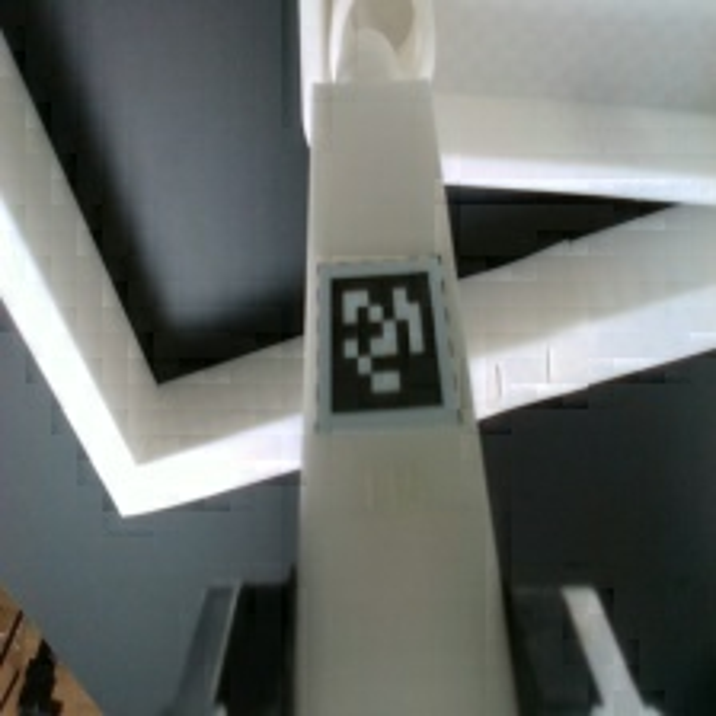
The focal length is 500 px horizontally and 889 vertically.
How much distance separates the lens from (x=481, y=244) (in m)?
0.223

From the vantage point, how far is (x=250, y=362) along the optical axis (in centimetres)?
25.0

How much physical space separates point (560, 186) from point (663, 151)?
1.50 inches

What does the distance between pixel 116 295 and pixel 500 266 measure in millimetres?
179

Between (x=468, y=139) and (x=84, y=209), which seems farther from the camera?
(x=84, y=209)

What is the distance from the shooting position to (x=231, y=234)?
22.5cm

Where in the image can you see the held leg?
[391, 417]

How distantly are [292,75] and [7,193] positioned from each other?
108 mm

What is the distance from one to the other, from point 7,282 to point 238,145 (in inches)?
3.72

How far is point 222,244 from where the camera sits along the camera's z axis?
0.227 m

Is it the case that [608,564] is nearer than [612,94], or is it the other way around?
[612,94]

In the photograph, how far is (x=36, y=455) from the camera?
288mm

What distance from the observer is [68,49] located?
19.2cm

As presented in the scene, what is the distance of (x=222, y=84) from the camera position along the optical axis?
0.646 feet

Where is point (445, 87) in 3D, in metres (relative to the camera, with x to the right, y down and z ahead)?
(0.031, -0.056, 0.190)

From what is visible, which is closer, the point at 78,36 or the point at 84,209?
the point at 78,36

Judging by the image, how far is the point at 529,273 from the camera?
8.70 inches

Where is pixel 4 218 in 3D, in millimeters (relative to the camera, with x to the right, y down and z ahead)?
(-133, -28, 187)
